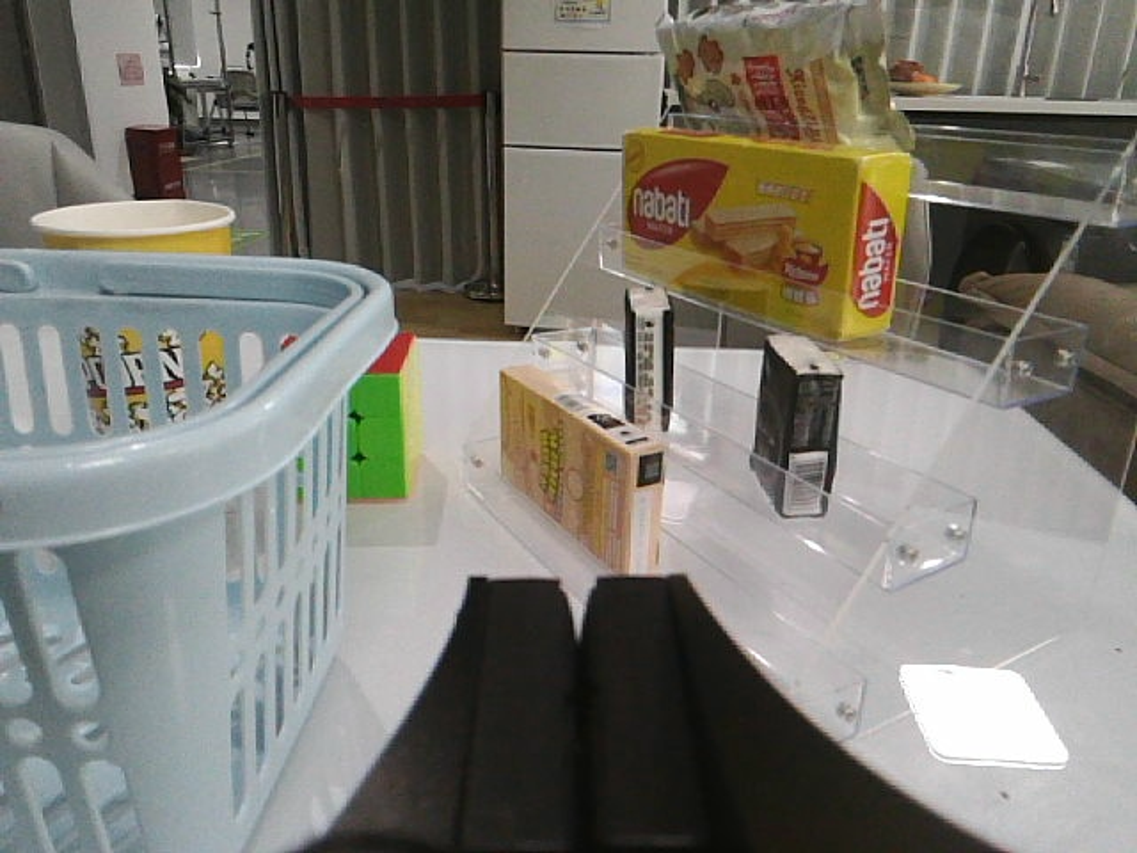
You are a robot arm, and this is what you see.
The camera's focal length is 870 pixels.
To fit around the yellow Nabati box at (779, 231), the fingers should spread 9.2 centimetres.
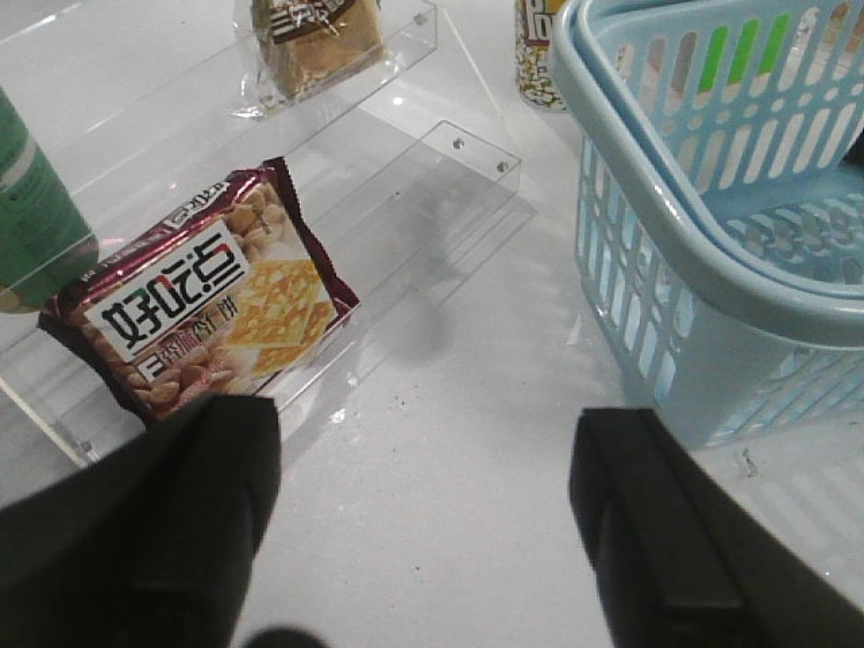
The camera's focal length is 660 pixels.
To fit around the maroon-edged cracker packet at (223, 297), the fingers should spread 13.5 centimetres.
